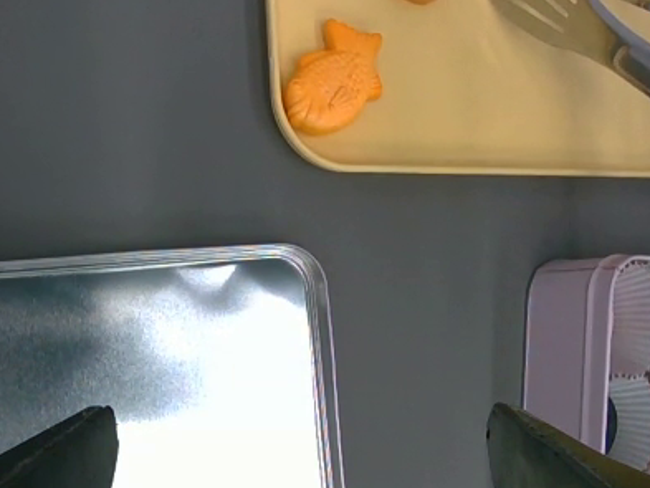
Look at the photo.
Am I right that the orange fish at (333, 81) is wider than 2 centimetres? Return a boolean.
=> true
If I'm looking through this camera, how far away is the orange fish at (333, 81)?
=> I'd say 28.8 centimetres.
